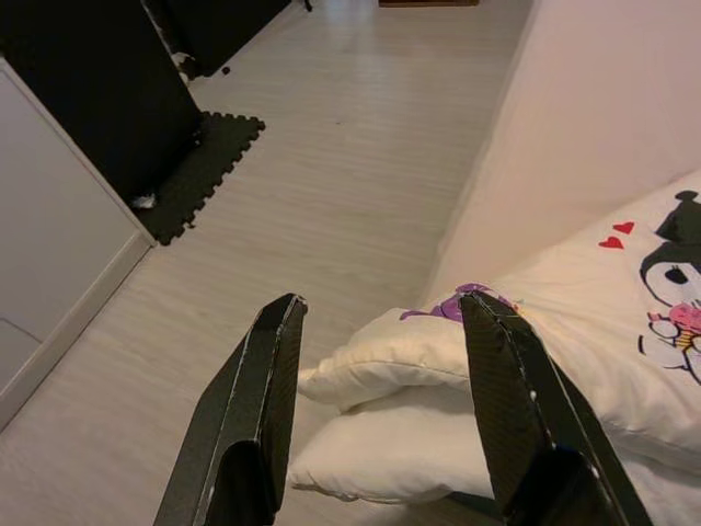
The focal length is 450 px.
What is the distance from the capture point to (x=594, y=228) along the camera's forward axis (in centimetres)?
49.7

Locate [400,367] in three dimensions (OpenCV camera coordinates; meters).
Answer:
(0.039, 0.086, 0.387)

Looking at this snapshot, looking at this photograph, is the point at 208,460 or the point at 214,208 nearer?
the point at 208,460

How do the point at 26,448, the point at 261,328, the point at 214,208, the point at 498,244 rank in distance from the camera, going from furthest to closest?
the point at 214,208
the point at 26,448
the point at 498,244
the point at 261,328

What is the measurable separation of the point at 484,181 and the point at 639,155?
0.194m

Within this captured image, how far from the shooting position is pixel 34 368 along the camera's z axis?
3.577 ft

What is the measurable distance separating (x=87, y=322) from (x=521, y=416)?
4.398ft

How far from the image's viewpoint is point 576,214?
1.745 feet

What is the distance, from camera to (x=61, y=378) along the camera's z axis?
1104mm

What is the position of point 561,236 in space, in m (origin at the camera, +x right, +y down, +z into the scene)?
(0.237, -0.035, 0.517)

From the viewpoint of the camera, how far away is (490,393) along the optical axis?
0.092 metres

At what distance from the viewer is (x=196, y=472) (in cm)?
6.4

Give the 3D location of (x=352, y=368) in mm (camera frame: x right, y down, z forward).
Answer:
(-2, 94, 418)

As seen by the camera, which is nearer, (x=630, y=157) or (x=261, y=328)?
(x=261, y=328)

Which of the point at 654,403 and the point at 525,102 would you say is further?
the point at 525,102

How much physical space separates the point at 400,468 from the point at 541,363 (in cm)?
31.9

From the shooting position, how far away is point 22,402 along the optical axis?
1.085 metres

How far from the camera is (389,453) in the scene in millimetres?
373

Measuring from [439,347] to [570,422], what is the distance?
31.0 centimetres

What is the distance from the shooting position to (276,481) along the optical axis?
0.252 ft

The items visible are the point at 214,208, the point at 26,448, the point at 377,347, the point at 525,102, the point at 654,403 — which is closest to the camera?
the point at 654,403

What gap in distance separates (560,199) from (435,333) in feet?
0.912

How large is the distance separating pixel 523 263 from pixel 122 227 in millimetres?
1085
